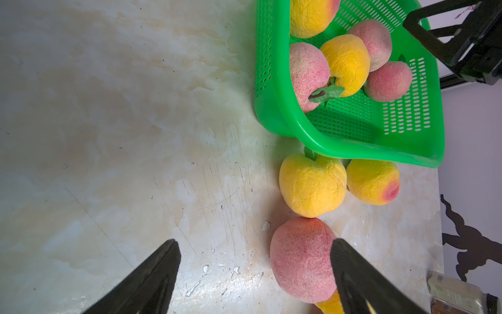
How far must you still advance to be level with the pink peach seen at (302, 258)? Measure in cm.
4.4cm ahead.

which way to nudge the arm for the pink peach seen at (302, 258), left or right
It's right for the pink peach seen at (302, 258).

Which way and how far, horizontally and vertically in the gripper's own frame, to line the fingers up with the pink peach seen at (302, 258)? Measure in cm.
Shift 4.7cm to the right and 7.3cm down.

